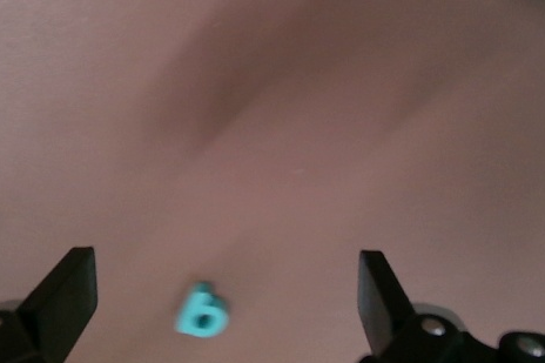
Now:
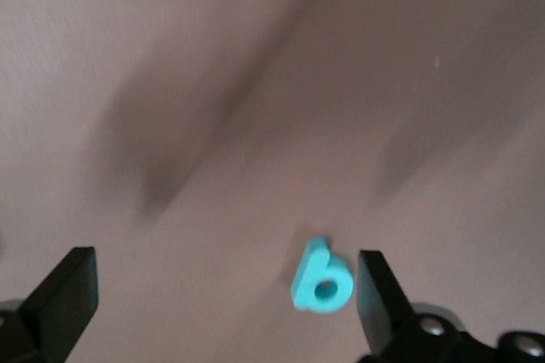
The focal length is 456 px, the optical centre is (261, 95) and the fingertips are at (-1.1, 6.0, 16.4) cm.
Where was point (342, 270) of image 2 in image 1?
[219, 308]
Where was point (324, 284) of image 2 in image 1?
[203, 316]
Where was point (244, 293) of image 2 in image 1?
[140, 316]
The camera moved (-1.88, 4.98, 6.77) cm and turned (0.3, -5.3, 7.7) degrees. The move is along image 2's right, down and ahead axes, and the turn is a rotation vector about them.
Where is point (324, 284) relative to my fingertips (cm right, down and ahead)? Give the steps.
Same point in image 1: (203, 316)
Lens distortion: small
Corrected for the turn = (203, 316) rotated by (-0.3, 5.3, -7.7) degrees = (275, 321)
Shift in x = 275 - 324 = -49 px
Pixels from centre = 275 - 261 = 14 px
Depth = (focal length × move right - pixels from centre × move ahead) / shift = (456 × (-1.88) - 14 × 6.77) / (-49) = (-857.28 - 94.78) / (-49) = -952.06 / (-49) = 19.4 cm
Right of the camera = (x - centre x) × depth / focal length = (324 - 261) × 19.4 / 456 = 2.7 cm
Down from the camera = (y - centre y) × depth / focal length = (284 - 95) × 19.4 / 456 = 8.0 cm
From the fingertips = (right, down, depth) - fingertips = (2.7, 8.0, 19.4) - (-1.1, 6.0, 16.4) = (3.8, 2.0, 3.0) cm
Would the fingertips close on that exact spot? no
